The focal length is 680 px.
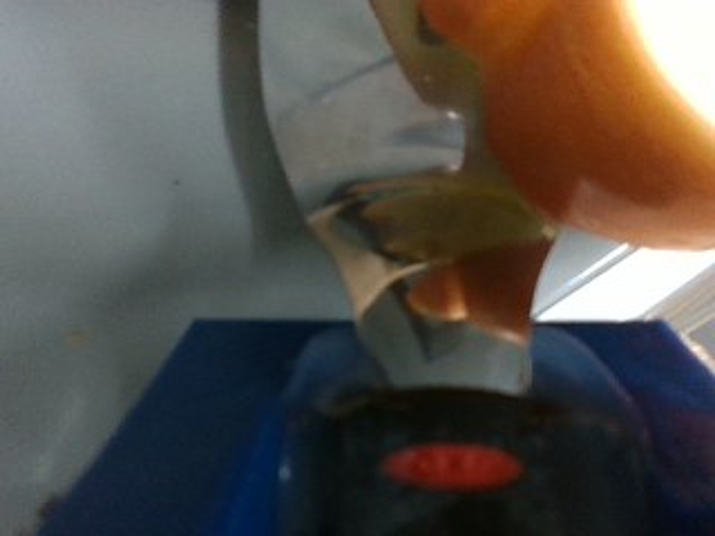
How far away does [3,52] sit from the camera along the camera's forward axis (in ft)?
0.763

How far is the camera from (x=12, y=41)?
23.2 centimetres
